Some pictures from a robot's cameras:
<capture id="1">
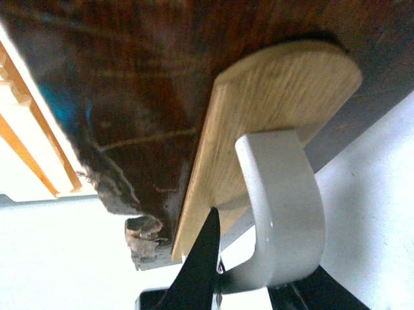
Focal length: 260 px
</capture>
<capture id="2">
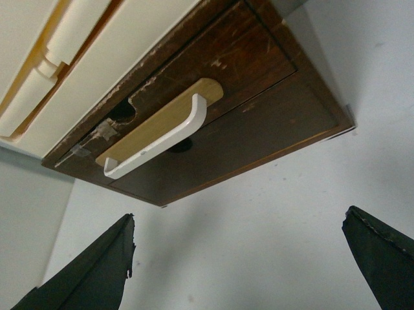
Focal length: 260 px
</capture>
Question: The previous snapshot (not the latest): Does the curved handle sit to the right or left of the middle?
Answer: right

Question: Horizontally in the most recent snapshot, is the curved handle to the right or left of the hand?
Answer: left

